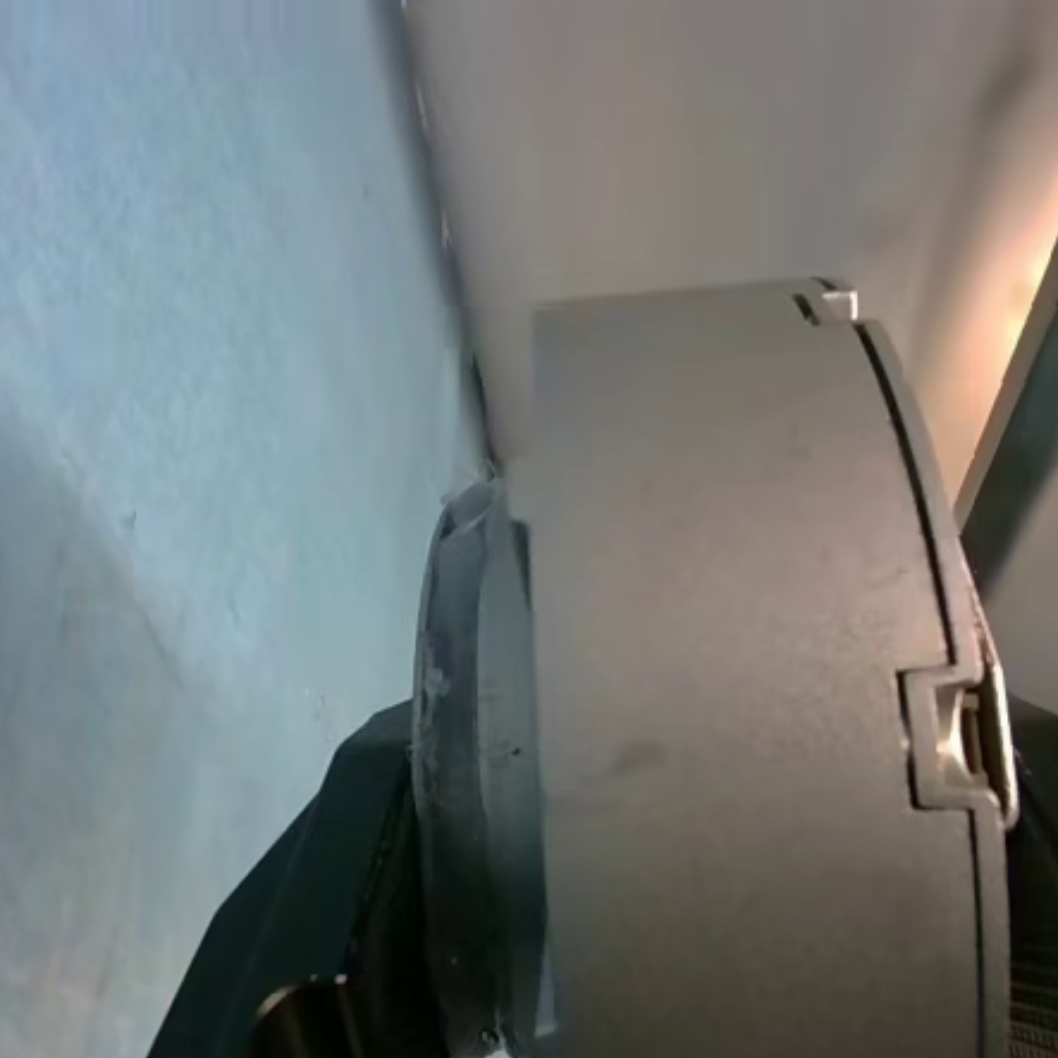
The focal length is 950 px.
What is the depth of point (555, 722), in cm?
6.4
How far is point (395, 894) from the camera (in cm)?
7.0
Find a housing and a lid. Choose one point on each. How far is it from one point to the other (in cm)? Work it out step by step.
Housing: pixel (748, 720), depth ≈ 6.5 cm
Lid: pixel (469, 791), depth ≈ 7.2 cm
Difference across the image ≈ 2.1 cm
Depth difference = 7.2 − 6.5 = 0.7 cm
Distance = √(difference across the image² + depth difference²) = √(2.1² + 0.7²) = 2.2 cm
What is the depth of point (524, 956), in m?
0.07
